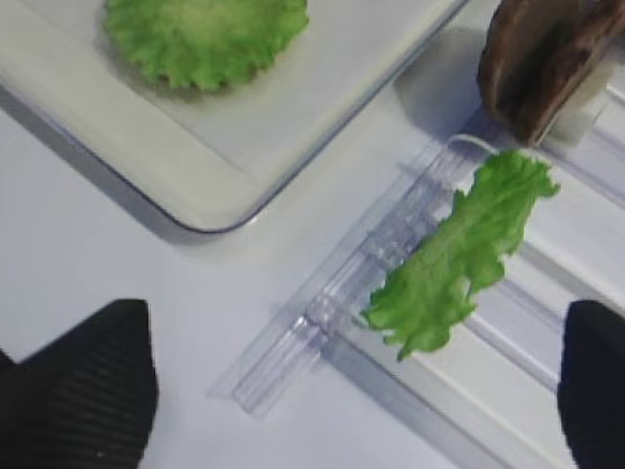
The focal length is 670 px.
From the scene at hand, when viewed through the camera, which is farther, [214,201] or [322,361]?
[214,201]

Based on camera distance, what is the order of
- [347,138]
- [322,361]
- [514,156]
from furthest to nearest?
[347,138]
[322,361]
[514,156]

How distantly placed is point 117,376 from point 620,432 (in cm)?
7.5

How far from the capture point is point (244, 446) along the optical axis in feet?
1.059

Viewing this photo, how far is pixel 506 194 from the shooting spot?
0.277 m

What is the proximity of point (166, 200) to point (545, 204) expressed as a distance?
0.208 m

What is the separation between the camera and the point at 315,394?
332mm

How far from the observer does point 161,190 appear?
0.372 meters

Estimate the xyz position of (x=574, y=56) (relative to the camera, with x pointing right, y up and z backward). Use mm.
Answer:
(122, 83, -303)

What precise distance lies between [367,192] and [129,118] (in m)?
0.141

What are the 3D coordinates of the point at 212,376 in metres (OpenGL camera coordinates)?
(-0.048, -0.068, -0.336)

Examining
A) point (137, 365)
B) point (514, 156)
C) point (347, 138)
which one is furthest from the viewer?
point (347, 138)

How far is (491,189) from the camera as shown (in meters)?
0.303

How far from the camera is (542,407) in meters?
0.328

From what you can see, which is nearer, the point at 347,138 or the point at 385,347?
the point at 385,347

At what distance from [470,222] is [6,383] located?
8.75 inches

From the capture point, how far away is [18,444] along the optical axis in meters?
0.081

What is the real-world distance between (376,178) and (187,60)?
4.90 inches

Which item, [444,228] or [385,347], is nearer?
[444,228]

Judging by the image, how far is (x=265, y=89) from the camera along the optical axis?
0.395 m

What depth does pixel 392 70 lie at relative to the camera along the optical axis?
0.396 metres

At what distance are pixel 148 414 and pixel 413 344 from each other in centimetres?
16.1

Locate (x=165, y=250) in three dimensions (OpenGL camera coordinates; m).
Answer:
(-0.076, -0.008, -0.361)
